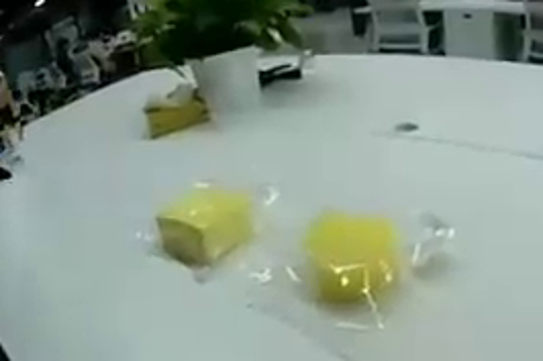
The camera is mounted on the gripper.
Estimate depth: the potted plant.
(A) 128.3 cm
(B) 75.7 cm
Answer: (B) 75.7 cm
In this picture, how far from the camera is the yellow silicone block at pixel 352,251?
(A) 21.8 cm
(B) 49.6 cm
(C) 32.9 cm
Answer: (C) 32.9 cm
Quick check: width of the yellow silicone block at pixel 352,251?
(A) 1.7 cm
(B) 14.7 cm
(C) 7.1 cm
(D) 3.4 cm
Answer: (C) 7.1 cm
